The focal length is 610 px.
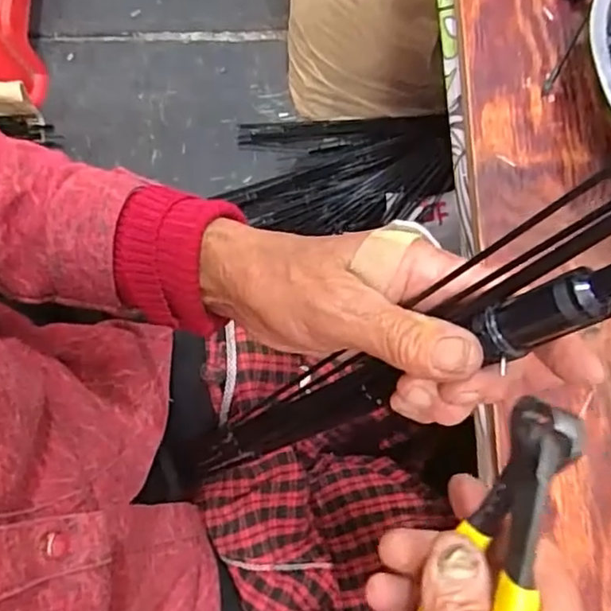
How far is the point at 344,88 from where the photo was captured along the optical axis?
1.137 m

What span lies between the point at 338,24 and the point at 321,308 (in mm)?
912

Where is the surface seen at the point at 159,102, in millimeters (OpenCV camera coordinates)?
(-299, -417, 1248)

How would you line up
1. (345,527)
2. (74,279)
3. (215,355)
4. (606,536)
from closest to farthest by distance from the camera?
(74,279) < (606,536) < (215,355) < (345,527)

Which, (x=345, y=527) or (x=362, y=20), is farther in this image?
(x=362, y=20)

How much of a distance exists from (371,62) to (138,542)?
0.895 m

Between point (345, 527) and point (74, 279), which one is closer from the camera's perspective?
point (74, 279)

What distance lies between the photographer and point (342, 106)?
1.177 m

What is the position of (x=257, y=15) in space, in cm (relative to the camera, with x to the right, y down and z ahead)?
(-11.2, -67.7, 141.9)

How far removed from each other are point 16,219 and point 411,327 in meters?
0.203

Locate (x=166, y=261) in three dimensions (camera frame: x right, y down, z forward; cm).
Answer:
(-6.4, -2.1, 28.4)

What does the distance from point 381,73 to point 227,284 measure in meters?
0.880

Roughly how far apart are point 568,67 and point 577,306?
26.9 cm

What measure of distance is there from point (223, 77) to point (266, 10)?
0.264 m

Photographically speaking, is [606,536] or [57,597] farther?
[606,536]

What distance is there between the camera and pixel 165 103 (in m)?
1.247

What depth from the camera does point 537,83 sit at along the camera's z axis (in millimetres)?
397

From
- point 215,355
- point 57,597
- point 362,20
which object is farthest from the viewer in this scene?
point 362,20

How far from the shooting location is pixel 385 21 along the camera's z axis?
0.929 m

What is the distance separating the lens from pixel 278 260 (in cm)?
25.8

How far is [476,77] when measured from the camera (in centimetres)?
40.2

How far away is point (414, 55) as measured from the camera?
950mm

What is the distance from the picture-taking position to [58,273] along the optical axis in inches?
12.37
